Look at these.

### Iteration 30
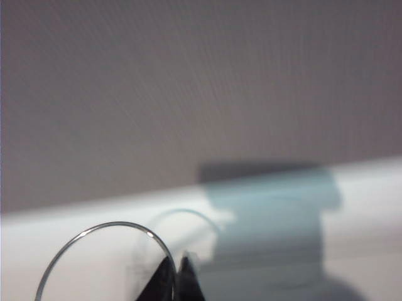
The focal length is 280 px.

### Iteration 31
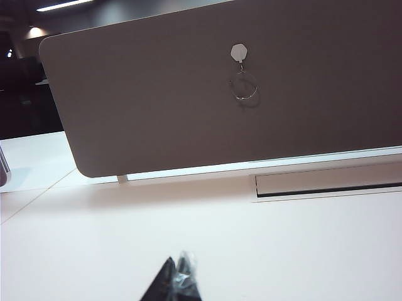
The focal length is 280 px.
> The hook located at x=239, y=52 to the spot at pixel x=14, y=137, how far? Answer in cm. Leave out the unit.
159.8
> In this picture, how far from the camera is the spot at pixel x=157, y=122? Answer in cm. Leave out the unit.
62.0
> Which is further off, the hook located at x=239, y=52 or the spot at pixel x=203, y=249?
hook located at x=239, y=52
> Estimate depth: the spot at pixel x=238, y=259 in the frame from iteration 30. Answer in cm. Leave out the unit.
18.4
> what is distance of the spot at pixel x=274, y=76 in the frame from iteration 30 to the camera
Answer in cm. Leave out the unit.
10.2
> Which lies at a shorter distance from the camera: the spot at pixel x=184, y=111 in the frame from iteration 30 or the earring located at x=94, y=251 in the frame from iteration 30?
spot at pixel x=184, y=111 in the frame from iteration 30
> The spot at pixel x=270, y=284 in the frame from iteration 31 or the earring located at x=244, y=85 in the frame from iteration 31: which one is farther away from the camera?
earring located at x=244, y=85 in the frame from iteration 31
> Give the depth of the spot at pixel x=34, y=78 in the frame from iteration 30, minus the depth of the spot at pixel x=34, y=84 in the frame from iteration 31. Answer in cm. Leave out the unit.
-154.9
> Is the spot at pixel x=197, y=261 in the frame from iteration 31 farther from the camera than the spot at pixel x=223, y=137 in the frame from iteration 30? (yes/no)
yes
